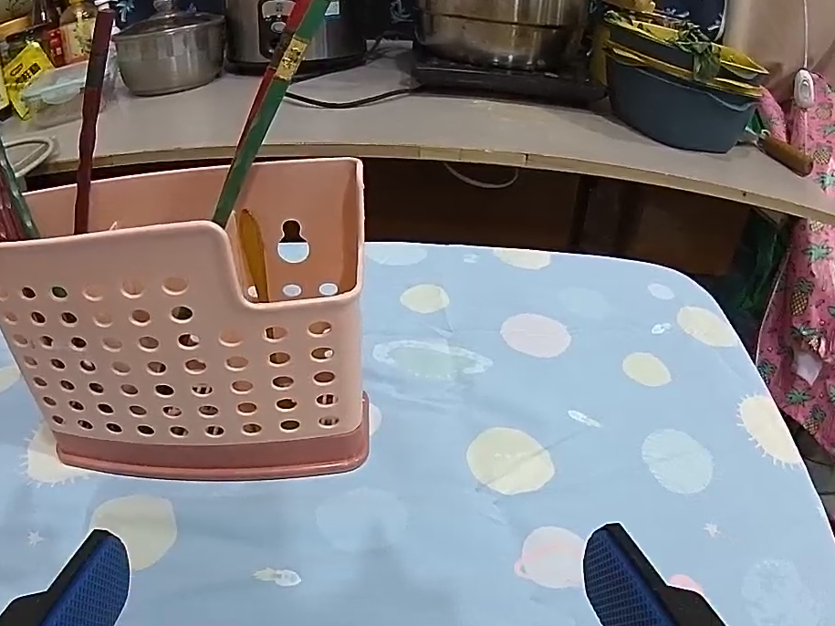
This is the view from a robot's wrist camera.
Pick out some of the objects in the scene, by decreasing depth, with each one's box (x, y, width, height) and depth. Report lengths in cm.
1. blue plastic basin: [608, 55, 149, 98], 58.6 cm
2. chopstick: [74, 8, 41, 227], 20.4 cm

